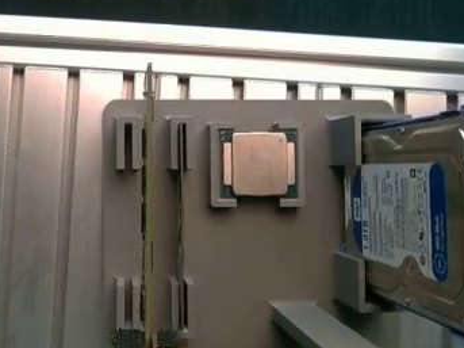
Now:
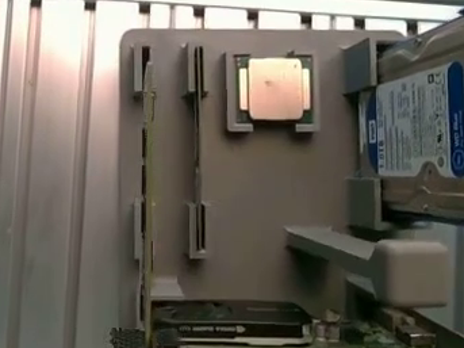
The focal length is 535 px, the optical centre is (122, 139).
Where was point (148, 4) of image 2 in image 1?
[132, 73]
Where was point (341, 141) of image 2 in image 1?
[327, 214]
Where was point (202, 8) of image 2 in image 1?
[187, 77]
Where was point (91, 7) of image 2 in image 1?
[74, 75]
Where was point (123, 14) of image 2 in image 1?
[108, 81]
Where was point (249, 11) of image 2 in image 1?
[234, 80]
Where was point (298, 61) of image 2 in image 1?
[283, 135]
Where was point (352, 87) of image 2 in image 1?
[337, 161]
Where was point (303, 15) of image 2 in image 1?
[289, 83]
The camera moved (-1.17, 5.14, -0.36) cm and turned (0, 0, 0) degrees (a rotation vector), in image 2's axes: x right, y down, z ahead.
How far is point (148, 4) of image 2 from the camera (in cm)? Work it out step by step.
In image 1: (132, 73)
Lens distortion: small
With the camera's turn undone = (132, 73) rotated by (0, 0, 0) degrees = (132, 73)
Disparity in y = 73 - 4 = 69 px
Pixels from centre = 73 - 139 = -66 px
Depth = (focal length * move down - pixels from centre * move ahead) / disparity = (535 * 5.14 - (-66) * (-0.36)) / 69 = (2749.9 - 23.76) / 69 = 2726.14 / 69 = 39.5 cm
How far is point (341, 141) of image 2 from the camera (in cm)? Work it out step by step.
In image 1: (327, 214)
Lens distortion: small
With the camera's turn undone = (327, 214) rotated by (0, 0, 0) degrees = (327, 214)
Disparity in y = 214 - 141 = 73 px
Pixels from centre = 214 - 139 = 75 px
Depth = (focal length * move down - pixels from centre * move ahead) / disparity = (535 * 5.14 - 75 * (-0.36)) / 73 = (2749.9 - (-27)) / 73 = 2776.9 / 73 = 38.0 cm
